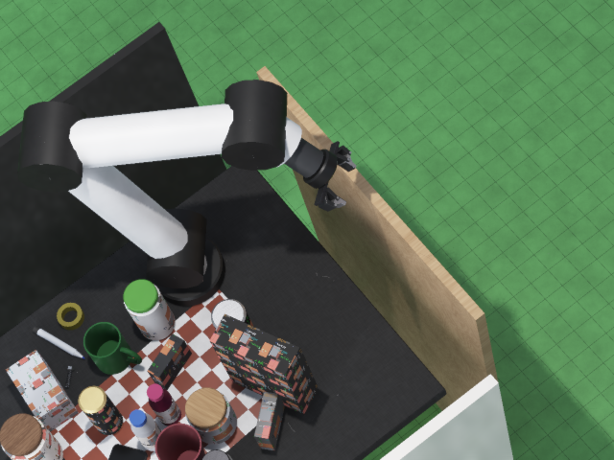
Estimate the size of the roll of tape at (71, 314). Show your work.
Real size ≈ 4.8 cm
Edges: (61, 323), (80, 308)
Size in pixels = sqrt((80 - 61)^2 + (323 - 308)^2) = 24 px
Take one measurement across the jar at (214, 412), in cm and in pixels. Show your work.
Real size ≈ 7.6 cm
Edges: (193, 427), (228, 403)
Size in pixels = sqrt((228 - 193)^2 + (427 - 403)^2) = 42 px
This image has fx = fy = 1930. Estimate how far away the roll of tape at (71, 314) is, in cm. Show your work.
Depth = focal length * real size / size in pixels = 1930 * 4.8 / 24 = 386.0 cm
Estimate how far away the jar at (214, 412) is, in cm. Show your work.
Depth = focal length * real size / size in pixels = 1930 * 7.6 / 42 = 349.2 cm
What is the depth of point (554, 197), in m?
4.583
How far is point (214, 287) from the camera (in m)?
3.697
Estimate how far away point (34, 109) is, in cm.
324.9
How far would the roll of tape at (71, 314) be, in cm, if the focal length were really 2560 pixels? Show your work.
Depth = focal length * real size / size in pixels = 2560 * 4.8 / 24 = 512.0 cm
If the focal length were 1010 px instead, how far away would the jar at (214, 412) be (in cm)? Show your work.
Depth = focal length * real size / size in pixels = 1010 * 7.6 / 42 = 182.8 cm
